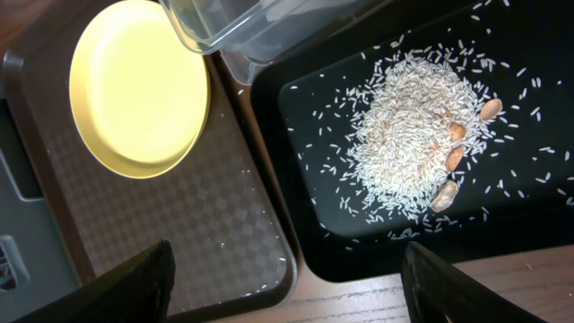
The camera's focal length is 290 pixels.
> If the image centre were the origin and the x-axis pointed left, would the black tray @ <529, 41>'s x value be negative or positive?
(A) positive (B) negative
B
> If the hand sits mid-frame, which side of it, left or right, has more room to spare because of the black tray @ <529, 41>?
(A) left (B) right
A
